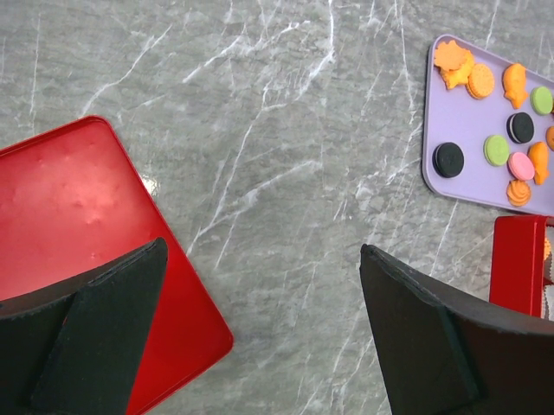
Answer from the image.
approach-axis distance from fingertips to the lilac tray at (462, 120): 0.31 m
the lilac tray at (462, 120) sideways correction: 0.26 m right
